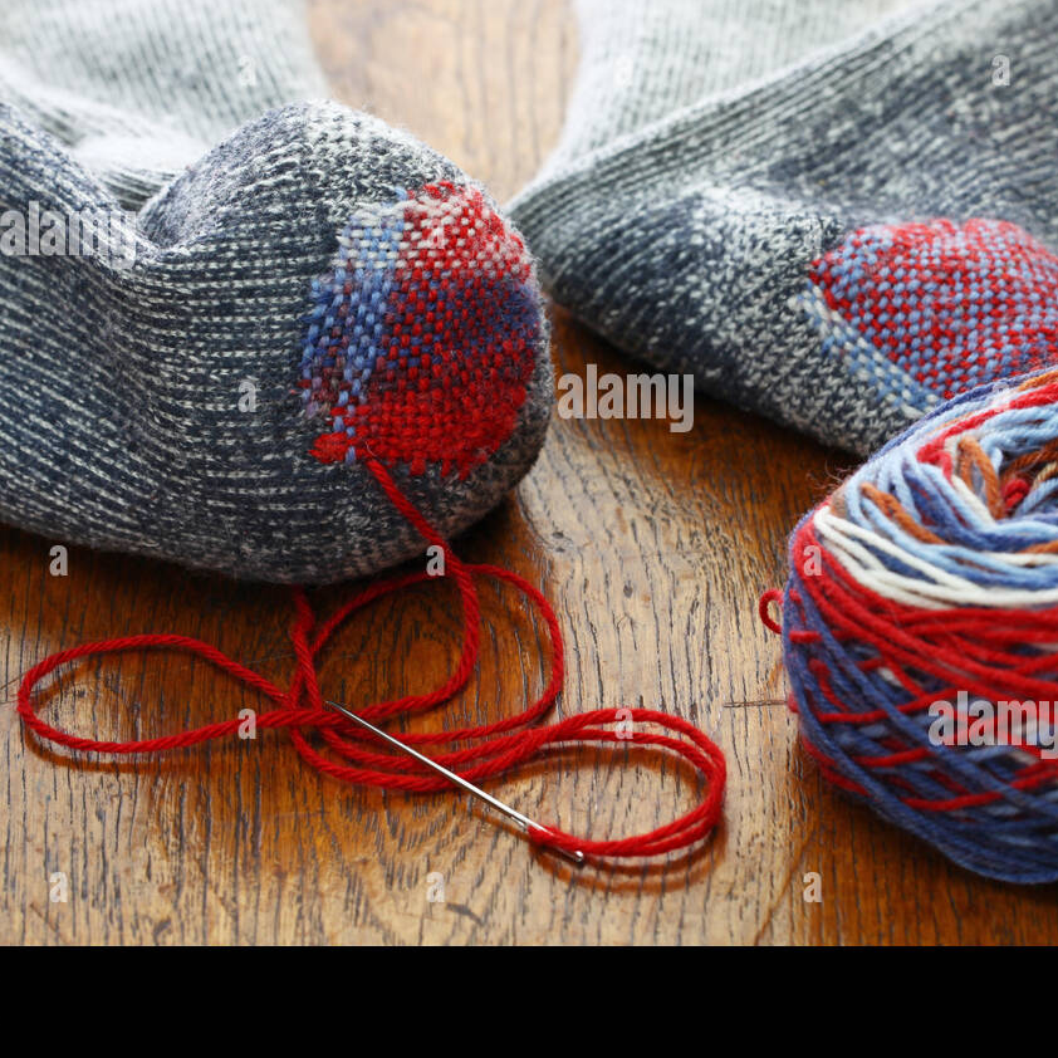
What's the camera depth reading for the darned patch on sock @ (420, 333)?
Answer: 38.1 cm
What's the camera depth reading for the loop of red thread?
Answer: 38.3 cm
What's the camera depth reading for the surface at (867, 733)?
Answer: 35.7 cm
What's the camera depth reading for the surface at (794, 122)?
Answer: 45.8 cm
